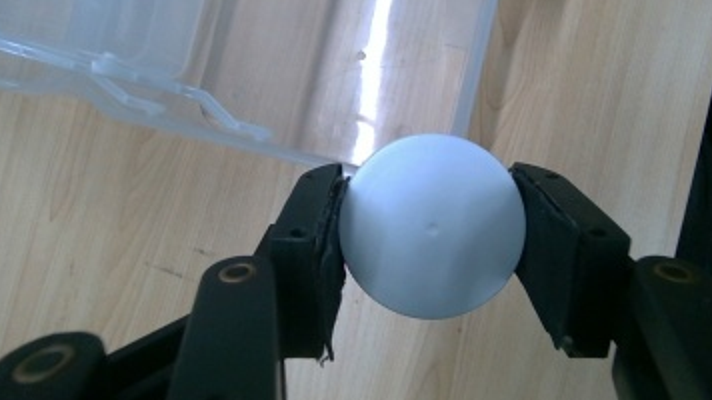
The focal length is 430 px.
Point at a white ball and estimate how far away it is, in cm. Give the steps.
Position in the image: (433, 215)
Opposite edges: (341, 226), (525, 226)
Apparent size = 525 - 341 = 184 px
Actual size: about 3.9 cm
Depth = focal length * actual size / apparent size = 430 * 3.9 / 184 = 9.1 cm
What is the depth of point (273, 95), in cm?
29.8
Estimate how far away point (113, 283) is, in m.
0.305
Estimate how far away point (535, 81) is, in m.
0.278
